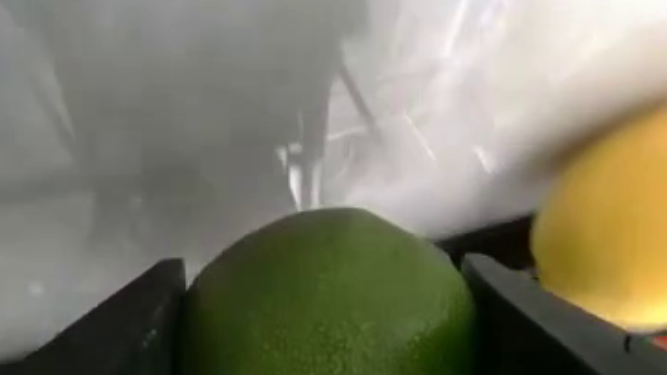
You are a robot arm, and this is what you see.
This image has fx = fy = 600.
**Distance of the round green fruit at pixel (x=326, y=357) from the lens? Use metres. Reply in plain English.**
In this image, the depth of the round green fruit at pixel (x=326, y=357) is roughly 0.083 m.

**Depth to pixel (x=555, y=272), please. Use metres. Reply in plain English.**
The estimated depth of pixel (x=555, y=272) from the camera is 0.174 m.

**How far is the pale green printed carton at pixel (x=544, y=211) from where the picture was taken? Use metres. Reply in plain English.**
There isn't a pale green printed carton in this view.

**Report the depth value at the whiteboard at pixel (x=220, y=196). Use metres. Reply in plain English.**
I can't spot any whiteboard.

